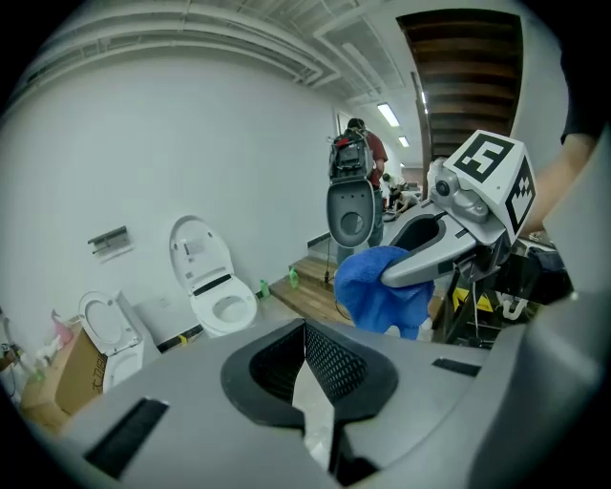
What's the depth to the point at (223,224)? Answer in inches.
45.5 in.
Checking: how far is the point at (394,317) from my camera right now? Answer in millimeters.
158 mm.
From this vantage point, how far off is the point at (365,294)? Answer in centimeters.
15.7 cm.
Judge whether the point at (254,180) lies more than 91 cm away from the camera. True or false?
True.
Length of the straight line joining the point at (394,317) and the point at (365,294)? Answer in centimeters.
5.7 cm.
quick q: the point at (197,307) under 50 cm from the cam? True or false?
False.
